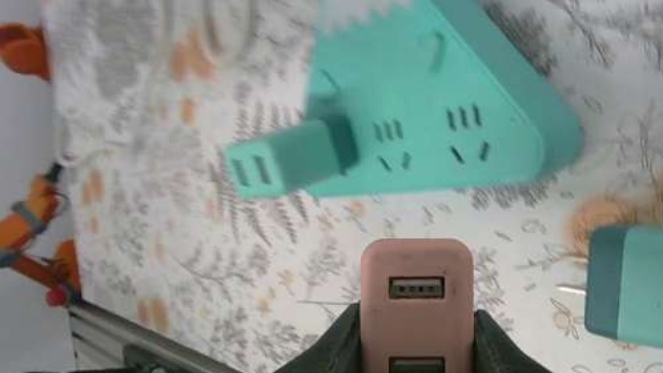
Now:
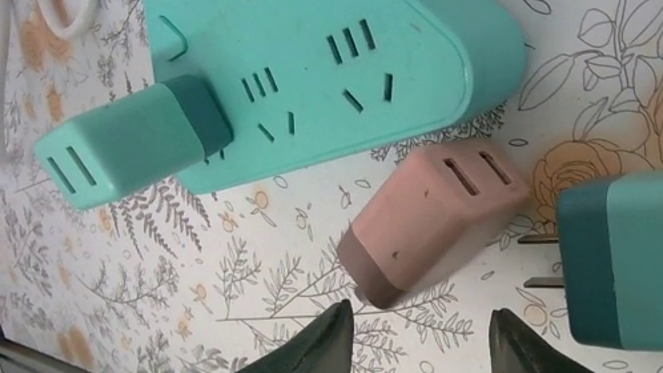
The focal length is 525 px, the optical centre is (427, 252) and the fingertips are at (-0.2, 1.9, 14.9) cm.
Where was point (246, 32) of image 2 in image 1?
[388, 93]
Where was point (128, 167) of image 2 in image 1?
[294, 174]
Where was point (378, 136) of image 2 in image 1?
[471, 181]
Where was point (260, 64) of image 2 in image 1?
[391, 117]
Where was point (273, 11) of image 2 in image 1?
[412, 83]
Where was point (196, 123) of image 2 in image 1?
[339, 150]
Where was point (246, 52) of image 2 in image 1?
[383, 108]
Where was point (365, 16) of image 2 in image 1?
[477, 104]
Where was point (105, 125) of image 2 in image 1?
[287, 144]
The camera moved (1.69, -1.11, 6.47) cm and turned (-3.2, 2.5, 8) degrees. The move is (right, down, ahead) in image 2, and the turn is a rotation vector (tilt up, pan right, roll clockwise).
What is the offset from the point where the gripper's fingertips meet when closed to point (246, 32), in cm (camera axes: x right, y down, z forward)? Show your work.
Match in image 1: (388, 93)
Lens distortion: small
Without the rotation = (388, 93) rotated by (3.2, -2.5, -8) degrees = (340, 68)
Disparity in x = 340 - 246 = 94 px
Pixels from centre = 340 - 427 = -87 px
Depth = (focal length · move right - pixels from centre · move ahead) / disparity = (525 · 1.69 - (-87) · 6.47) / 94 = (887.25 - (-562.89)) / 94 = 1450.14 / 94 = 15.4 cm
Right of the camera = (x - centre x) · depth / focal length = (246 - 427) · 15.4 / 525 = -5.3 cm
Down from the camera = (y - centre y) · depth / focal length = (32 - 252) · 15.4 / 525 = -6.5 cm
From the fingertips = (right, down, depth) - fingertips = (-5.3, -6.5, 15.4) - (-0.2, 1.9, 14.9) = (-5.1, -8.4, 0.5) cm
Between the fingers? no
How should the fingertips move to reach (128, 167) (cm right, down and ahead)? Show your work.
Match in image 1: (294, 174)
Lens distortion: small
Without the rotation = (294, 174) rotated by (3.2, -2.5, -8) degrees = (256, 164)
Disparity in x = 256 - 128 = 128 px
Pixels from centre = 256 - 427 = -171 px
Depth = (focal length · move right - pixels from centre · move ahead) / disparity = (525 · 1.69 - (-171) · 6.47) / 128 = (887.25 - (-1106.37)) / 128 = 1993.62 / 128 = 15.6 cm
Right of the camera = (x - centre x) · depth / focal length = (128 - 427) · 15.6 / 525 = -8.9 cm
Down from the camera = (y - centre y) · depth / focal length = (167 - 252) · 15.6 / 525 = -2.5 cm
From the fingertips = (right, down, depth) - fingertips = (-8.9, -2.5, 15.6) - (-0.2, 1.9, 14.9) = (-8.7, -4.4, 0.7) cm
Between the fingers? no
